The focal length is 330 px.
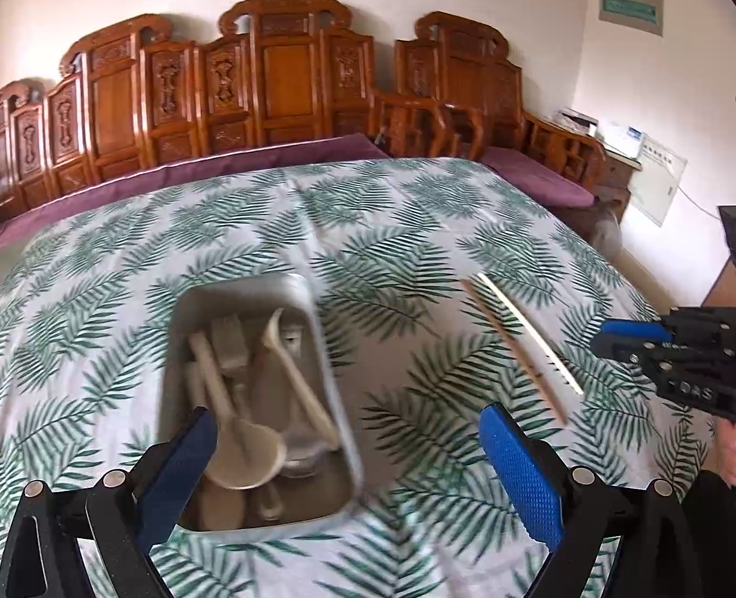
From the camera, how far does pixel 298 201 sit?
0.515 meters

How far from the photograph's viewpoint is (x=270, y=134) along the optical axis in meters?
1.123

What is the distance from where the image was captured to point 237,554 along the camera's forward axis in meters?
0.156

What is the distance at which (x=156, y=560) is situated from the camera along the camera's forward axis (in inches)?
5.37

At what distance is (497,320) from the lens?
0.345 meters

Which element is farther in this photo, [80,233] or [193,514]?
[80,233]

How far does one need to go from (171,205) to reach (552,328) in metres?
0.623

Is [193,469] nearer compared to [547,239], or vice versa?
[193,469]

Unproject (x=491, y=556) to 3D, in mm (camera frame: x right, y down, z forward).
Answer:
(89, 176, 166)

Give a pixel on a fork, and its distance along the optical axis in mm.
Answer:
[229, 342], 272 mm

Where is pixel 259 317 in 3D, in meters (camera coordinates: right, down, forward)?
(-0.105, 0.017, 0.307)

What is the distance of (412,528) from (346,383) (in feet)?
0.430

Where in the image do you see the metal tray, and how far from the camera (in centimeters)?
(264,520), 17.6 centimeters

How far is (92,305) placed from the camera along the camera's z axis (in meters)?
0.304

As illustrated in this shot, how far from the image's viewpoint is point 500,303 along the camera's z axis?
368 mm

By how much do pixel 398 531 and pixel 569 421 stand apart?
187 millimetres

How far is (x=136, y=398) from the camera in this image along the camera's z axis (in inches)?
9.07

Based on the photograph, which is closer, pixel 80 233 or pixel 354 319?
pixel 354 319

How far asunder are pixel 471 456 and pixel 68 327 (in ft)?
1.489

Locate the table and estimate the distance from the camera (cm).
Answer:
[404,208], 52.4 cm
